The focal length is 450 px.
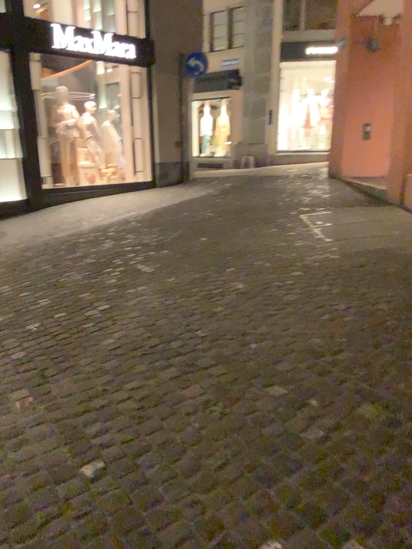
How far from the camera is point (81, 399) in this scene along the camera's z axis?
2.35 metres

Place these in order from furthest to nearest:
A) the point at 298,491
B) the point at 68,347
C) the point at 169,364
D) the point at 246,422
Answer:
1. the point at 68,347
2. the point at 169,364
3. the point at 246,422
4. the point at 298,491

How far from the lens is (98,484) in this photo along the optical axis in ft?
5.79

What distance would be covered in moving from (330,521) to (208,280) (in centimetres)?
255

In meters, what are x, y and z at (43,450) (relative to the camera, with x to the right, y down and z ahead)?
(-0.71, 0.80, 2.00)

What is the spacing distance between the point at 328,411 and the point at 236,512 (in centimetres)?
68

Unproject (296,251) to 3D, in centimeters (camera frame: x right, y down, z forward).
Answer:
(91, -17, 452)

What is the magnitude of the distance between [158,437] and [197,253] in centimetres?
294

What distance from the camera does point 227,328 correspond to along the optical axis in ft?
9.83

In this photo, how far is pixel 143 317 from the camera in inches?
130

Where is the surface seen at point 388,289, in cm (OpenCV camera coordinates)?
(136, 16, 338)

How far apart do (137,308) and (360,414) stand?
193cm

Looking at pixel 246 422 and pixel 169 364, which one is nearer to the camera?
pixel 246 422

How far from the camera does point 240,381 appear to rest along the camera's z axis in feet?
7.77

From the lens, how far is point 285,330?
2875 mm

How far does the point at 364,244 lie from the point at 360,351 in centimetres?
225

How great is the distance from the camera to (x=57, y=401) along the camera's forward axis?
2359 millimetres

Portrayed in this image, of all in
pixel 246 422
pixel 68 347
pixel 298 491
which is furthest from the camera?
pixel 68 347

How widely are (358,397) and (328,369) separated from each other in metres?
0.27

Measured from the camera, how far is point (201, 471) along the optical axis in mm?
1778

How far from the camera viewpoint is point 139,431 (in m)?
2.06

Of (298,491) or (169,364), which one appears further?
(169,364)

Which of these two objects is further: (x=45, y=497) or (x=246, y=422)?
(x=246, y=422)
